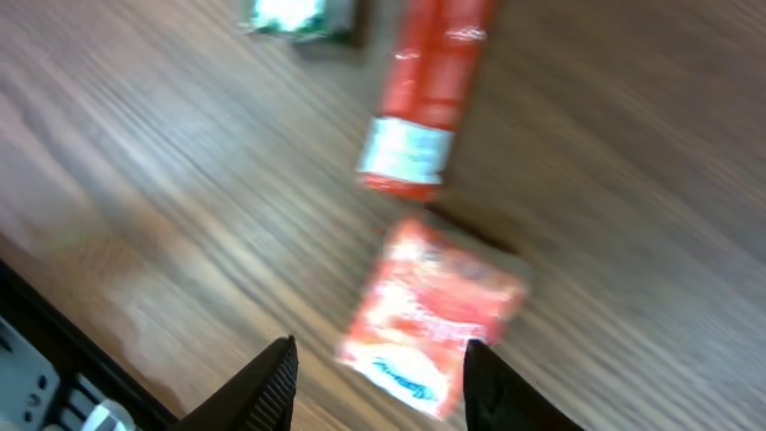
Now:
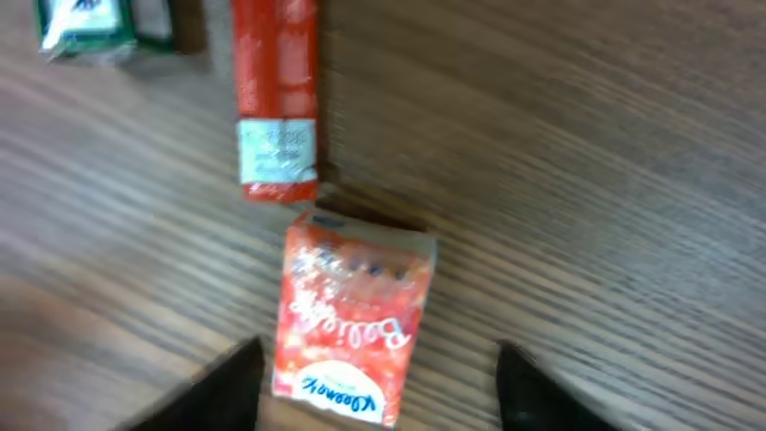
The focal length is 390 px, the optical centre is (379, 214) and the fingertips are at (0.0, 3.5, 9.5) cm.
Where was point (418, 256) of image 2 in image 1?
[513, 277]
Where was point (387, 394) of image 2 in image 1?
[448, 390]
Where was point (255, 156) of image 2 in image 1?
[385, 150]
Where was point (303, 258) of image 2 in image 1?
[407, 251]
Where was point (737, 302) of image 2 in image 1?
out of view
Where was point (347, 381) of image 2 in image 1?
[416, 368]
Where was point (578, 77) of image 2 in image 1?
[709, 157]
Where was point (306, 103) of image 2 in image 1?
[450, 117]
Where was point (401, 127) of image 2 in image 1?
[524, 159]
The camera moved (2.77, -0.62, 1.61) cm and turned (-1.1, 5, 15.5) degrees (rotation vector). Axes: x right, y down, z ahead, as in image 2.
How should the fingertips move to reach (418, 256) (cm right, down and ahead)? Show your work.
Match in image 1: (513, 277)
Lens distortion: small
With the camera's turn undone = (513, 277) rotated by (1.1, -5, -15.5) degrees = (487, 235)
Parallax in x = 487 − 418 = 69 px
Pixels from centre = 487 − 379 = 108 px
Depth = (focal length × move right − pixels from centre × move ahead) ÷ parallax = (390 × 2.77 − 108 × 1.61) ÷ 69 = (1080.3 − 173.88) ÷ 69 = 906.42 ÷ 69 = 13.1 cm
Right of the camera = (x − centre x) × depth ÷ focal length = (418 − 379) × 13.1 ÷ 390 = 1.3 cm
Down from the camera = (y − centre y) × depth ÷ focal length = (256 − 214) × 13.1 ÷ 390 = 1.4 cm
From the fingertips = (right, down, depth) − fingertips = (1.3, 1.4, 13.1) − (0.0, 3.5, 9.5) = (1.3, -2.1, 3.6) cm
Between the fingers? no
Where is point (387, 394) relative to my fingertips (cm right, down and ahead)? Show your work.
Match in image 1: (448, 390)
Lens distortion: small
With the camera's turn undone = (448, 390) rotated by (1.1, -5, -15.5) degrees = (456, 359)
Parallax in x = 456 − 387 = 69 px
Pixels from centre = 456 − 379 = 77 px
Depth = (focal length × move right − pixels from centre × move ahead) ÷ parallax = (390 × 2.77 − 77 × 1.61) ÷ 69 = (1080.3 − 123.97) ÷ 69 = 956.33 ÷ 69 = 13.9 cm
Right of the camera = (x − centre x) × depth ÷ focal length = (387 − 379) × 13.9 ÷ 390 = 0.3 cm
Down from the camera = (y − centre y) × depth ÷ focal length = (394 − 214) × 13.9 ÷ 390 = 6.4 cm
From the fingertips = (right, down, depth) − fingertips = (0.3, 6.4, 13.9) − (0.0, 3.5, 9.5) = (0.3, 2.9, 4.4) cm
Between the fingers? no
